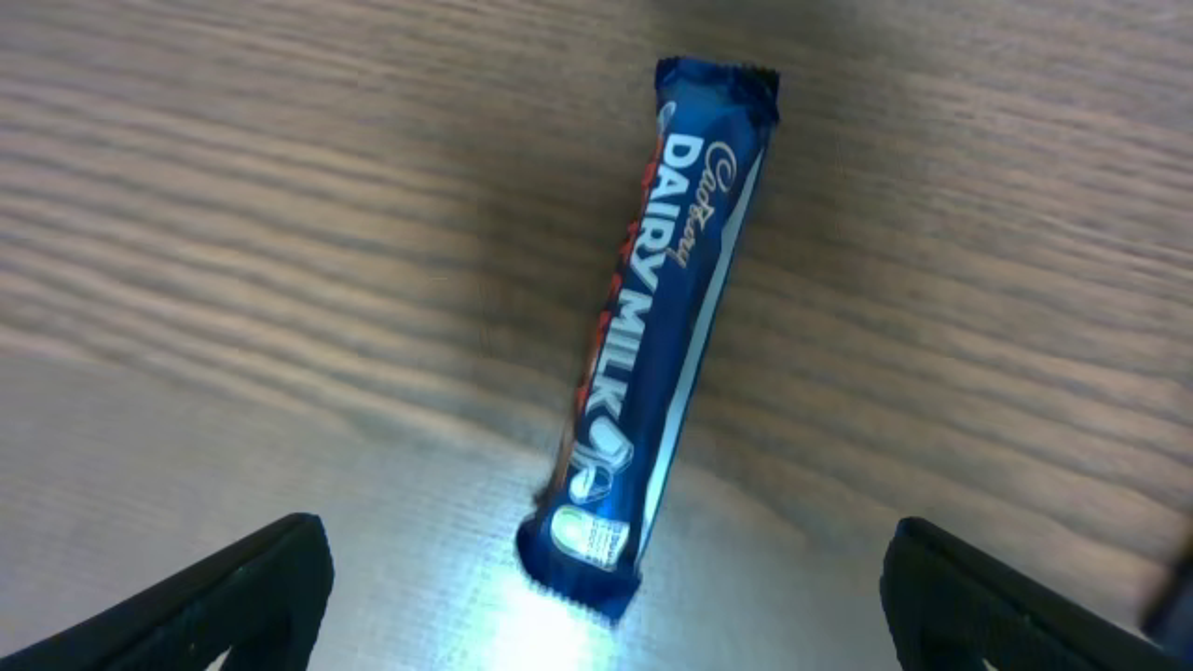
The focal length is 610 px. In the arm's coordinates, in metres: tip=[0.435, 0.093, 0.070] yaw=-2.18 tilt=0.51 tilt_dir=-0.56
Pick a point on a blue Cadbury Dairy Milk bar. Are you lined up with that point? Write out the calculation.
Blue Cadbury Dairy Milk bar: pixel (586, 532)
Going straight down, the gripper lands at: (603, 483)
Error right in the image ≈ -0.004 m
Error up in the image ≈ -0.013 m
Image right, in the arm's axes = (cos(yaw), sin(yaw)) = (cos(-2.18), sin(-2.18)) = (-0.572, -0.820)
Image up, in the arm's axes = (-sin(yaw), cos(yaw)) = (0.820, -0.572)
Move = error right × image right + error up × image up = -0.004 × (-0.572, -0.820) + (-0.013) × (0.820, -0.572) = (-0.008, 0.011) m
Target = tip + move = (0.435, 0.093) + (-0.008, 0.011) = (0.427, 0.104) m
Distance to move = √((-0.008)² + 0.011²) = 0.014 m
Lined up (within 0.02 m)? 0.014 < 0.02, so yes
